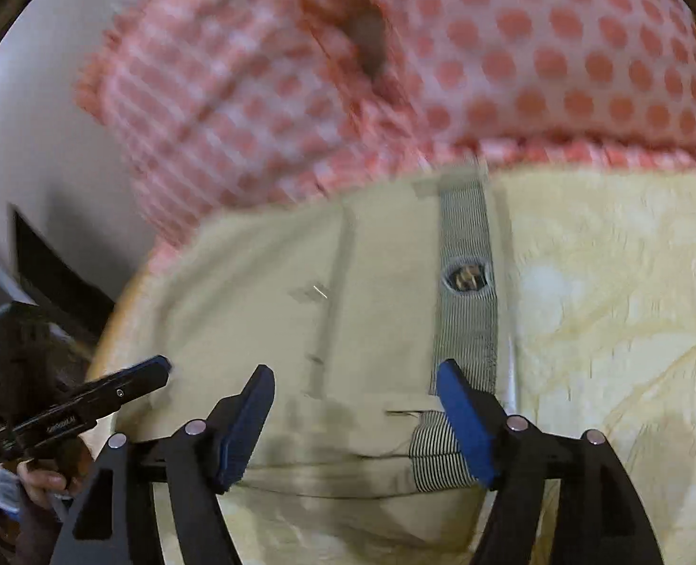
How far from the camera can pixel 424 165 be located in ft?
0.931

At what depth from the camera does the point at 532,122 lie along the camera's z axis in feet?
0.746

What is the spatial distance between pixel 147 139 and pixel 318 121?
26.1 cm

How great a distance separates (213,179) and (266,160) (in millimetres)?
80

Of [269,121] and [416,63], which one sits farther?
[269,121]

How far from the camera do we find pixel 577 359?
115 millimetres

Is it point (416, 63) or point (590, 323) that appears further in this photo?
point (416, 63)

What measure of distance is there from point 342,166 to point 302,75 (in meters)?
0.132

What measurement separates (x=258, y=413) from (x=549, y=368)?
0.144 m

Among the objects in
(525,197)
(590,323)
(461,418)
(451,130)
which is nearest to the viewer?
(461,418)

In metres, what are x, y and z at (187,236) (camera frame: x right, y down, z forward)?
(-0.246, -0.072, 0.394)

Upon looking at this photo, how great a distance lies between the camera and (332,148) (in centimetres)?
33.7

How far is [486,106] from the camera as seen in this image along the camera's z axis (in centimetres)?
23.8

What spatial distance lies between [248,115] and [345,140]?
12.9cm

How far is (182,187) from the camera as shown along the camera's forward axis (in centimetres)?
35.0

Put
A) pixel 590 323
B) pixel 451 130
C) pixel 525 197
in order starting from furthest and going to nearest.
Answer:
1. pixel 451 130
2. pixel 525 197
3. pixel 590 323

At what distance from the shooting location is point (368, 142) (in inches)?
12.65

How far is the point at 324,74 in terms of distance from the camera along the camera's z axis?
288 mm

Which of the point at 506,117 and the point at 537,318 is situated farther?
the point at 506,117

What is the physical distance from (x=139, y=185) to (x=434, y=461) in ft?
1.640

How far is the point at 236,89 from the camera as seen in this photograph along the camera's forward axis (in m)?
0.286

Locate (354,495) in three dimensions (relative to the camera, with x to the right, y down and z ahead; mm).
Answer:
(2, 98, 108)

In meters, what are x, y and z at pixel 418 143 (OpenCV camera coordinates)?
(0.078, -0.159, 0.296)
